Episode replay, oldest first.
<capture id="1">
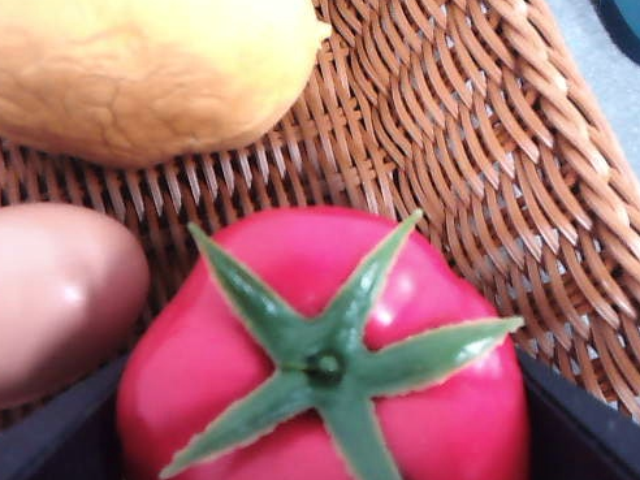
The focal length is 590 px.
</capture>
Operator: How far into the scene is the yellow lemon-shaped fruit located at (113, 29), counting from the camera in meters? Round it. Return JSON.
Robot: {"value_m": 0.12}
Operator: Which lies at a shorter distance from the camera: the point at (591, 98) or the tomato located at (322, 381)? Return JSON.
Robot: {"value": "tomato located at (322, 381)"}
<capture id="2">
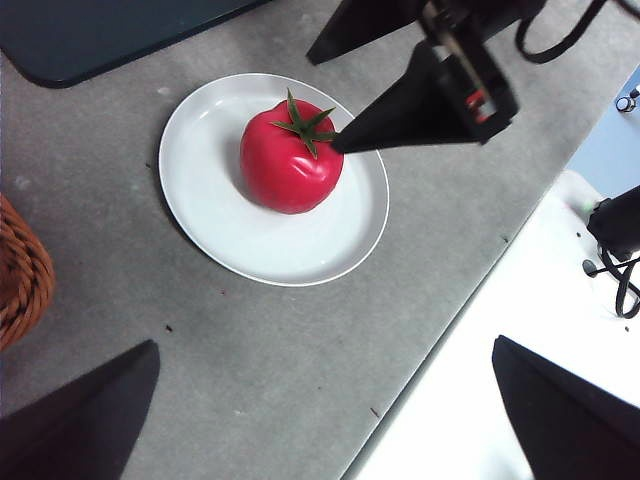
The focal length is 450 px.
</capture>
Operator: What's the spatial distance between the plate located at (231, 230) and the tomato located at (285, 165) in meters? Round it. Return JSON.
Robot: {"value_m": 0.07}
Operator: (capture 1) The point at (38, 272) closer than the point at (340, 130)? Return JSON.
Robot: {"value": true}
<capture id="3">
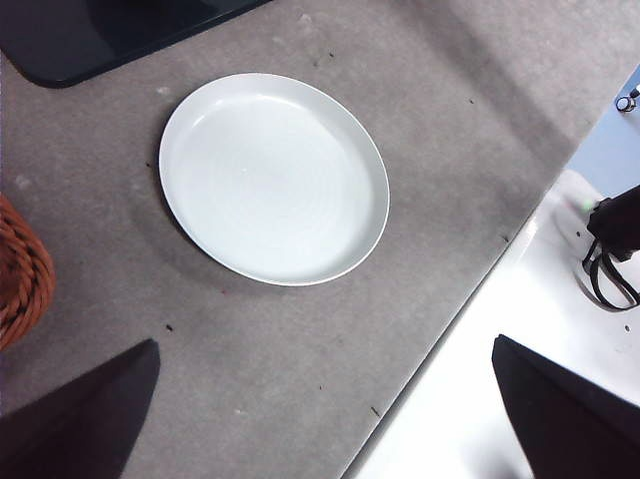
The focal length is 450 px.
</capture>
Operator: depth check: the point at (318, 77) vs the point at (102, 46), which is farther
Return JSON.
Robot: {"value": "point at (318, 77)"}
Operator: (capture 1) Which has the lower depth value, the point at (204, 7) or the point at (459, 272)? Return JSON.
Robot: {"value": "point at (204, 7)"}
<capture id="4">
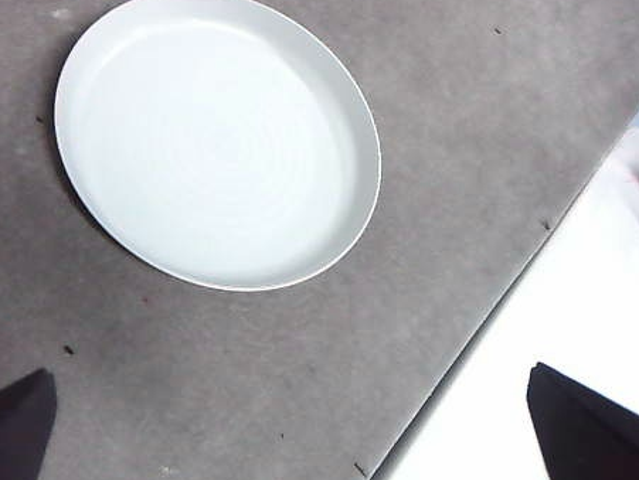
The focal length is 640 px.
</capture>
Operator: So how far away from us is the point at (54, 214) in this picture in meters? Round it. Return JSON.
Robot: {"value_m": 0.32}
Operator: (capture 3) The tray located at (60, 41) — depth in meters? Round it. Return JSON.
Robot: {"value_m": 0.34}
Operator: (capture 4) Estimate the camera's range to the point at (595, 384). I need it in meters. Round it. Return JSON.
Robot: {"value_m": 0.43}
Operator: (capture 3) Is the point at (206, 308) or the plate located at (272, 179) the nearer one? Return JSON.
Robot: {"value": "point at (206, 308)"}
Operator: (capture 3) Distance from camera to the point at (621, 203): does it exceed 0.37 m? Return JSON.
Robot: {"value": true}
